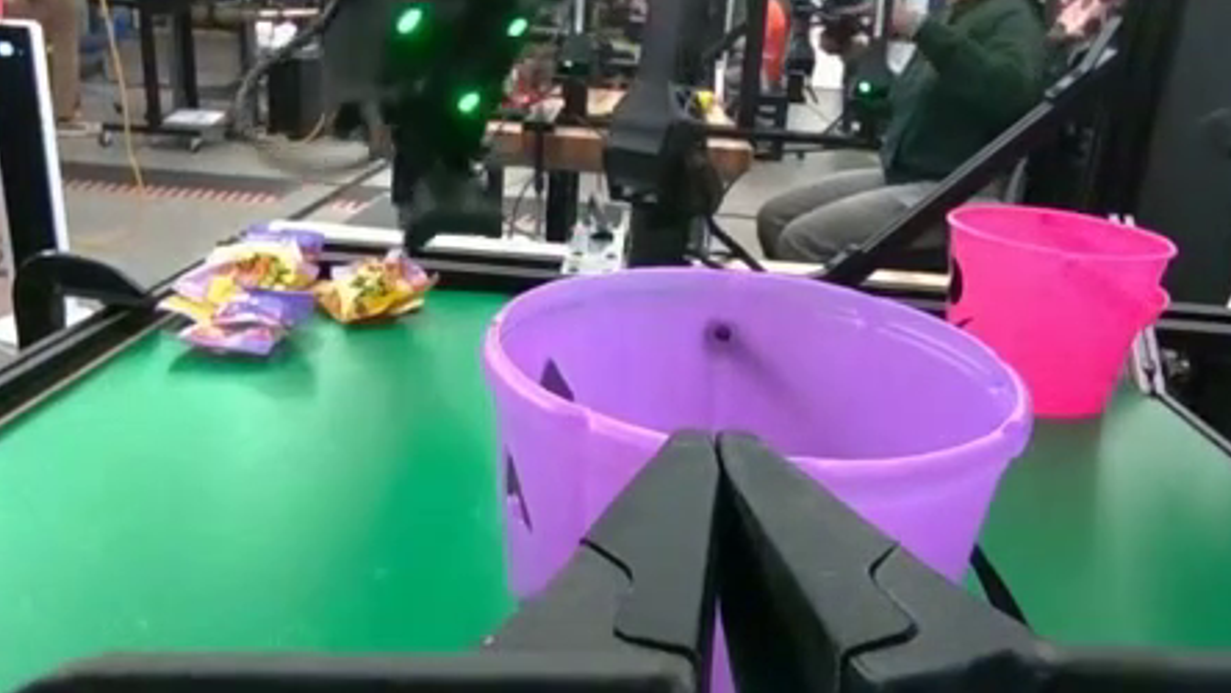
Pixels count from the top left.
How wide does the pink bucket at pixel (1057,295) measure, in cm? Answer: approximately 11.7 centimetres
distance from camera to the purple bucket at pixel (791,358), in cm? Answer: approximately 38.0 centimetres
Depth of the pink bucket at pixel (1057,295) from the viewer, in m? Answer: approximately 0.554 metres
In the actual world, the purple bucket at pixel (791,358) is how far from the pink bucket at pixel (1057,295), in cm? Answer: approximately 26.3 centimetres
